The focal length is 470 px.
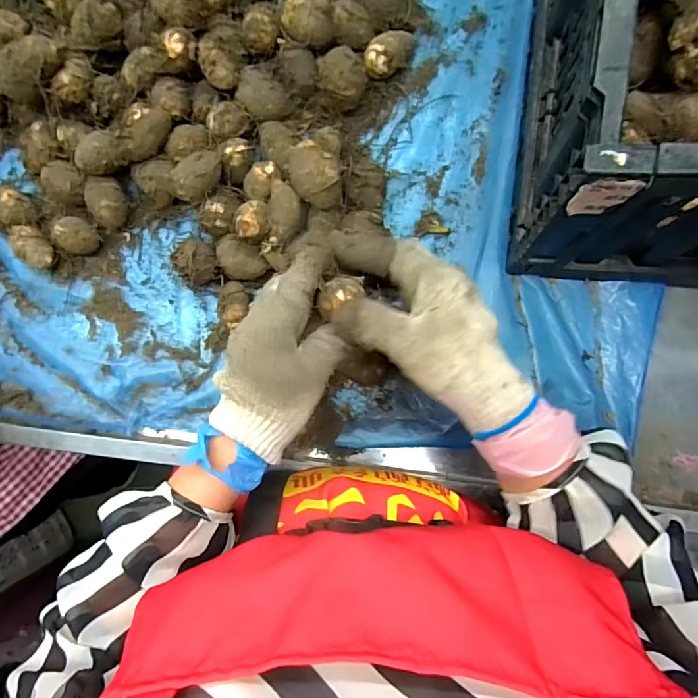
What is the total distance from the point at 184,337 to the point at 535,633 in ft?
1.29

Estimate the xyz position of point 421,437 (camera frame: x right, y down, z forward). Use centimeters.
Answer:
(7.0, 8.8, 45.7)

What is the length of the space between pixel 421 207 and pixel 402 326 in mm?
224

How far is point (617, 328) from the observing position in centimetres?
46.6

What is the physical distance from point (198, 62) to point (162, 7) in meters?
0.06

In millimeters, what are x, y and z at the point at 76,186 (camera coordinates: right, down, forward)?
(-268, -158, 453)

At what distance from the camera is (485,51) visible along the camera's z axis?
491 mm

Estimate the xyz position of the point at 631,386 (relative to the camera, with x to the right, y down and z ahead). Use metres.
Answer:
(0.264, 0.038, 0.456)

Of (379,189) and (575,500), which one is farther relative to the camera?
(379,189)

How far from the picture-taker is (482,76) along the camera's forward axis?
489mm

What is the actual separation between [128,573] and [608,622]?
10.74 inches

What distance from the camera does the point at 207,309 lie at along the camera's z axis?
18.71 inches

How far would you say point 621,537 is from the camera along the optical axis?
30.2 centimetres

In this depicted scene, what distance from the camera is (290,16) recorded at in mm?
441

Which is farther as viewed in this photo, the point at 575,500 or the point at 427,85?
the point at 427,85

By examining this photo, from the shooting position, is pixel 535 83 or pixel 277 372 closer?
pixel 277 372

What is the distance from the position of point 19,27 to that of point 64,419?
374mm

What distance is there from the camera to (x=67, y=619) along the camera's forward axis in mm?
274

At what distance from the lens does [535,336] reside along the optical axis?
0.47 metres

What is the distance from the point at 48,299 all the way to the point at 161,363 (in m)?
0.14

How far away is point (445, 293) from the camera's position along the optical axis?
30.7 centimetres
